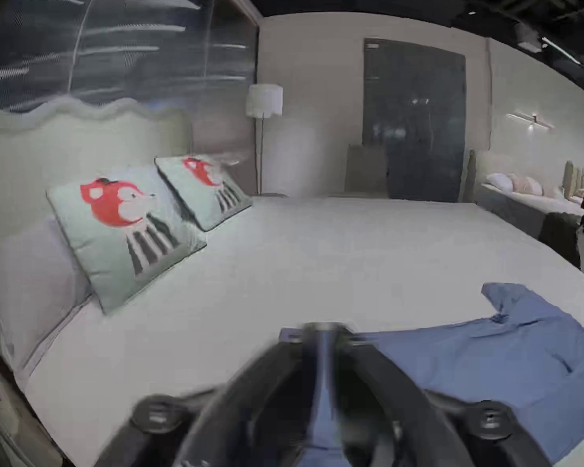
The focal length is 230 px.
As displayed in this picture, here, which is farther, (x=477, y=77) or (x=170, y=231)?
(x=477, y=77)

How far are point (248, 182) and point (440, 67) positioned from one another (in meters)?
2.913

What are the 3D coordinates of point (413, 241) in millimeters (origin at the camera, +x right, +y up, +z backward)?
(416, -28, -704)

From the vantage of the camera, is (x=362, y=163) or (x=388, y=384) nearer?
(x=388, y=384)

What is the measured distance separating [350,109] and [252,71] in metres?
1.355

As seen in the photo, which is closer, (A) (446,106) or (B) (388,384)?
(B) (388,384)

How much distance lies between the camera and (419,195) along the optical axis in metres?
2.678

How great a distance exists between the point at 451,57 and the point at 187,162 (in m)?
3.340

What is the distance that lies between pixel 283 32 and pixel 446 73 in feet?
7.301

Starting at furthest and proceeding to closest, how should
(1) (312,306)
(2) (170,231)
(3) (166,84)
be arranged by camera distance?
(3) (166,84)
(2) (170,231)
(1) (312,306)

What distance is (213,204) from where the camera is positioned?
0.957 m

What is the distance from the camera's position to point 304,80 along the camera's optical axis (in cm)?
242.4

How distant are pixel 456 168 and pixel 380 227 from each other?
101.37 inches

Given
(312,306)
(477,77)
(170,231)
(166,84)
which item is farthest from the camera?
(477,77)

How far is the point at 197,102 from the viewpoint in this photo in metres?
1.505

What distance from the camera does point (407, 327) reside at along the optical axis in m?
0.358

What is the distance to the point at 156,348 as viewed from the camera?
344 mm

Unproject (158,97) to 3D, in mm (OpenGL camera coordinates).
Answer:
(-856, 808, -1084)

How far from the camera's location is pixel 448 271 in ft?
1.659

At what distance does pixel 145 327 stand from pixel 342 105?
2872mm

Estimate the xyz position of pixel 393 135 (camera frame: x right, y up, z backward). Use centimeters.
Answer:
(124.3, 124.6, -246.8)

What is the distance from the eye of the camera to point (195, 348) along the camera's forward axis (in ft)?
1.158

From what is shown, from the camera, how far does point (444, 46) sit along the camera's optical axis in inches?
71.20
